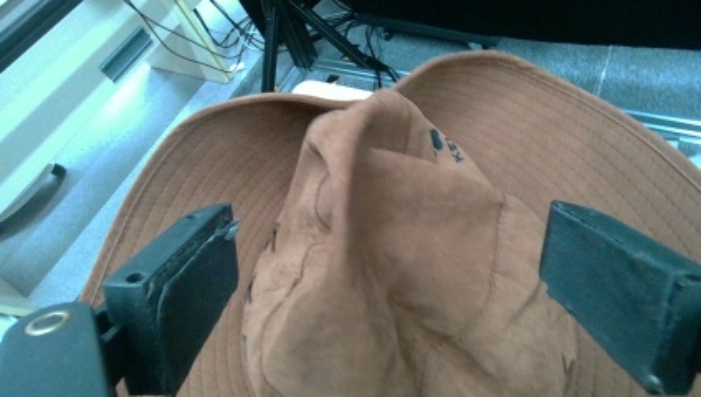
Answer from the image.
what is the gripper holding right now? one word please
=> nothing
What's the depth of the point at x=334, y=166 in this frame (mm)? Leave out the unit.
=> 124
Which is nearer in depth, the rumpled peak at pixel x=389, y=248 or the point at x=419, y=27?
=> rumpled peak at pixel x=389, y=248
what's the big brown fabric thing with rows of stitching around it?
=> it's a floppy wide-brimmed hat.
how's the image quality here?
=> a bit soft and grainy
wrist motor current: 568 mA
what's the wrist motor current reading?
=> the wrist motor current is 568 mA.
